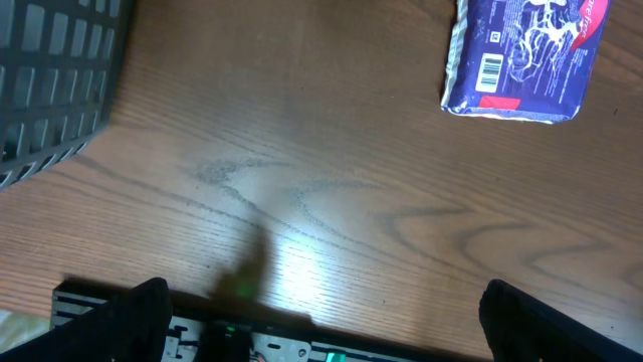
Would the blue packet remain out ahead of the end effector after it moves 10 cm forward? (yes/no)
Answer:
Yes.
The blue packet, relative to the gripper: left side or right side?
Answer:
Right.
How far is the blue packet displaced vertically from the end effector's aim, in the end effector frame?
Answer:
5.0 cm up.
